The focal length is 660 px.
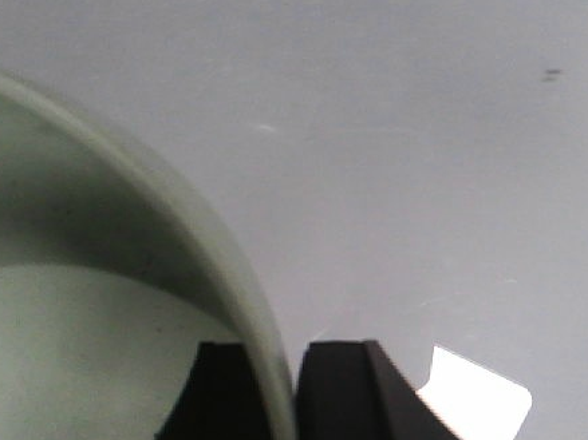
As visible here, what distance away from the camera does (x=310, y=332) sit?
0.23 metres

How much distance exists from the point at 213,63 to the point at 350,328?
0.342 feet

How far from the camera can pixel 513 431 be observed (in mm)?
227

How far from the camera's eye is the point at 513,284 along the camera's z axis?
223 mm

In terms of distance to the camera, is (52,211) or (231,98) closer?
(52,211)

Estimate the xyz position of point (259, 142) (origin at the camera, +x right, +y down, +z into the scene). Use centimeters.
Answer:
(-1.2, -2.7, 23.0)

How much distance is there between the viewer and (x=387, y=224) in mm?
227

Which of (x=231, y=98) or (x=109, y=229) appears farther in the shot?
(x=231, y=98)

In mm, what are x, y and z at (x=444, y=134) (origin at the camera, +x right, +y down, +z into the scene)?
(50, -29, 222)

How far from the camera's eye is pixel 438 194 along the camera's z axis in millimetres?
224

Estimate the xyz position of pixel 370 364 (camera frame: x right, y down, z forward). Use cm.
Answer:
(1.2, 2.3, 10.6)

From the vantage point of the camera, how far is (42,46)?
0.775 feet

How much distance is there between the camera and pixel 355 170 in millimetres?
226

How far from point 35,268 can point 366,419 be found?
99mm

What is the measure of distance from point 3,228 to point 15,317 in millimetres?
22

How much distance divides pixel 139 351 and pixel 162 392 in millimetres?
11

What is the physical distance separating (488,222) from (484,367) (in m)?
0.05

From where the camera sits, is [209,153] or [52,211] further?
[209,153]

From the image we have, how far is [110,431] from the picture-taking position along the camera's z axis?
158 millimetres

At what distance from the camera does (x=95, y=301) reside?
160 millimetres

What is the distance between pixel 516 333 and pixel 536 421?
31 mm
